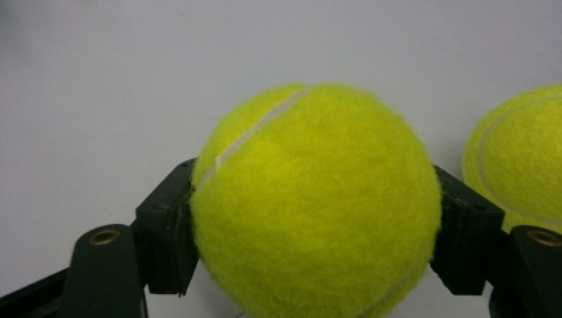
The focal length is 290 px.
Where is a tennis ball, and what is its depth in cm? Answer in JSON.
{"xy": [314, 202], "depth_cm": 6.0}
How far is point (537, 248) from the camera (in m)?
0.060
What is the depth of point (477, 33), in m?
0.206
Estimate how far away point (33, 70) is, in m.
0.183
